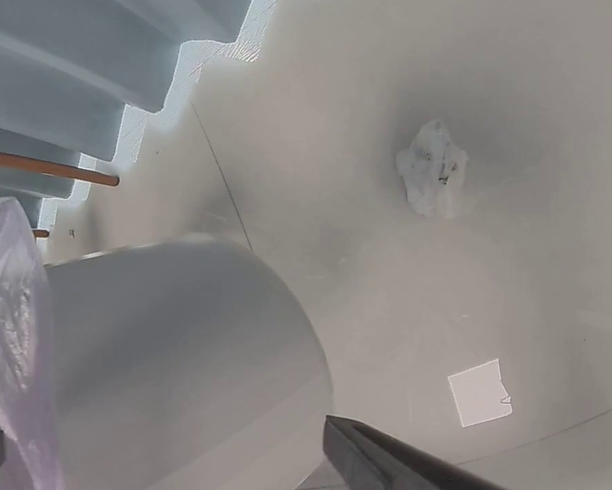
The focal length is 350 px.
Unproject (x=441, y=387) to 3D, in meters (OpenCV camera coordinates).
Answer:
(0.188, 0.181, 0.467)

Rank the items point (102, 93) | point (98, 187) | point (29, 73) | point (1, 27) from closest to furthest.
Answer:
point (1, 27) → point (29, 73) → point (102, 93) → point (98, 187)

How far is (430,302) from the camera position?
1.596ft

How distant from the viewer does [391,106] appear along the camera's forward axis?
52.9 centimetres

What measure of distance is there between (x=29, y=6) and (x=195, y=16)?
27.1cm

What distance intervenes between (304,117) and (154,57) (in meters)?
0.317

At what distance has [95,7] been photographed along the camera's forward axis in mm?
448

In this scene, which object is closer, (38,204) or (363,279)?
(363,279)

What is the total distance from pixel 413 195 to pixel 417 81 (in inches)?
6.91

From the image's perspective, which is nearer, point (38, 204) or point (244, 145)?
point (244, 145)

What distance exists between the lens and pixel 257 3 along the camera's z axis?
63.7 cm

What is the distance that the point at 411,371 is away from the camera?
1.584ft

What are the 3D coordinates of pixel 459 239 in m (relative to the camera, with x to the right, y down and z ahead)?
(0.203, -0.008, 0.482)

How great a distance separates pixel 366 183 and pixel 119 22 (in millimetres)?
494

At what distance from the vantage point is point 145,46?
0.570 m

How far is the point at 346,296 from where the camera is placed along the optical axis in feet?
1.730

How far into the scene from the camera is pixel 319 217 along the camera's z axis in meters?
0.555

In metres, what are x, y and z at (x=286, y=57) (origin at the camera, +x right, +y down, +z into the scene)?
(-0.016, -0.329, 0.602)

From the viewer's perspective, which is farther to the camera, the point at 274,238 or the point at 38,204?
the point at 38,204

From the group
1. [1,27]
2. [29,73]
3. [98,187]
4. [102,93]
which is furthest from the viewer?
[98,187]

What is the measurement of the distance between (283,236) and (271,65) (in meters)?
0.312

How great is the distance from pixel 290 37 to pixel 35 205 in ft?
2.569

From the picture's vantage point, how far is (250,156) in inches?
24.01
